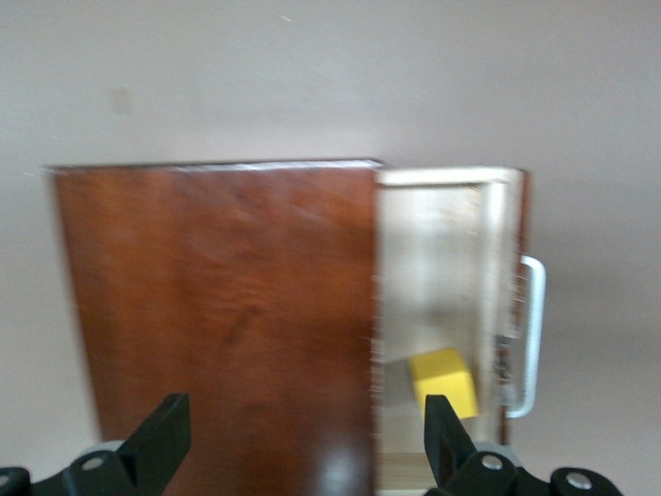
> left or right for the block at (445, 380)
right
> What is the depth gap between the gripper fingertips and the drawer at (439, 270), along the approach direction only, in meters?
0.308 meters
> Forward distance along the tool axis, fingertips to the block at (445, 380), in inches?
8.5 inches
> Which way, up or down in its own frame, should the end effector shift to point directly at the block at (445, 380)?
down
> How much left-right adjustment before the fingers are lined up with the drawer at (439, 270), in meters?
0.134 meters to the right
